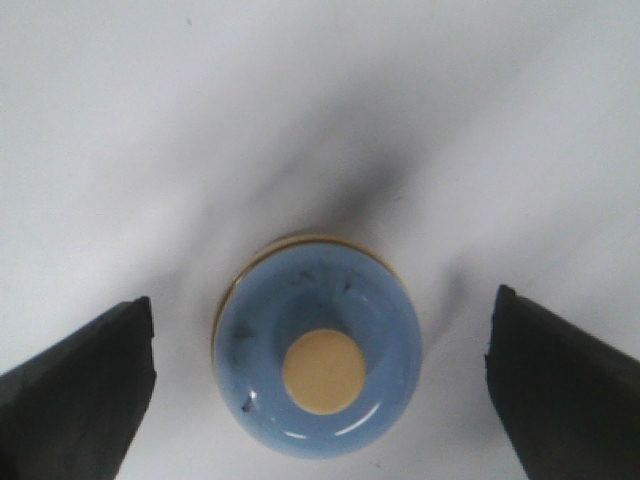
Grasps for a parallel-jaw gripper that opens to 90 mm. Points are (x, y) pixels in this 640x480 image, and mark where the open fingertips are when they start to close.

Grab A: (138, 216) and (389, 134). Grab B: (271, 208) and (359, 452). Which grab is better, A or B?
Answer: B

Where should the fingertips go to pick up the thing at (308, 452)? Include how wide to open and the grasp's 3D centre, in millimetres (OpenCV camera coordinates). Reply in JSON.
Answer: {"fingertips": [[184, 368], [438, 299]], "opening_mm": 77, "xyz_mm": [-2, 34, 145]}

